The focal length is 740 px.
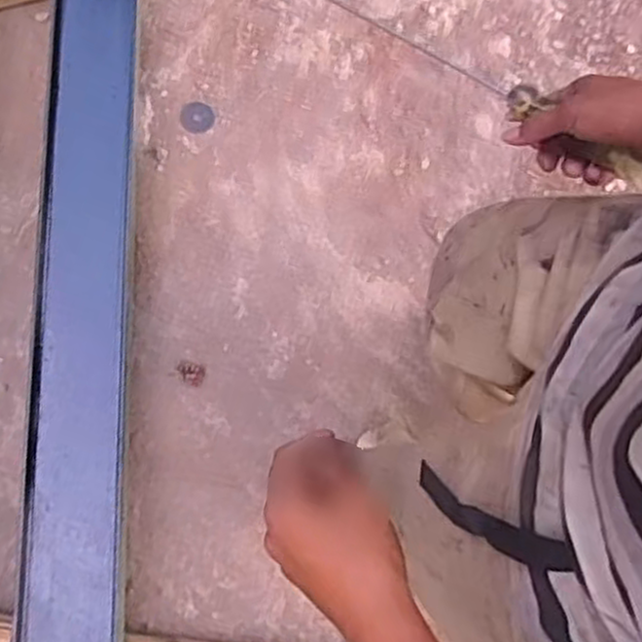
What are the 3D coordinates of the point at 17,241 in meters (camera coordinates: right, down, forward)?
(-0.544, -0.141, 1.258)

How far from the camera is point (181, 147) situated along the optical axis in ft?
4.31

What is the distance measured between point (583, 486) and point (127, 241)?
0.96 m

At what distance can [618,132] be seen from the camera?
591 mm

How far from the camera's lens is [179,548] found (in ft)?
4.10

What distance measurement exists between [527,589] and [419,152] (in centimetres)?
98.9

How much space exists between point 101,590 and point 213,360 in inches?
15.11

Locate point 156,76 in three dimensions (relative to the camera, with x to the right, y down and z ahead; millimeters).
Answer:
(-308, -454, 1298)

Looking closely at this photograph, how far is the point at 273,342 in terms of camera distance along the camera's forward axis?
1307 mm

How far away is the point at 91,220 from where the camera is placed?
1.25 m

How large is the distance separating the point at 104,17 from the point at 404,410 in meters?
0.88

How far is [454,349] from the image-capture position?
2.786 feet

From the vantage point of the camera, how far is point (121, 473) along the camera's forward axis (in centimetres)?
117.8

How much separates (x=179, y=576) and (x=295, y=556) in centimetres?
82.1

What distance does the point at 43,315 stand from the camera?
3.825 feet

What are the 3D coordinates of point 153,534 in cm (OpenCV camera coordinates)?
(-27.9, 33.3, 123.6)

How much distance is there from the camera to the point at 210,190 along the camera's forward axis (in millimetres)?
1318
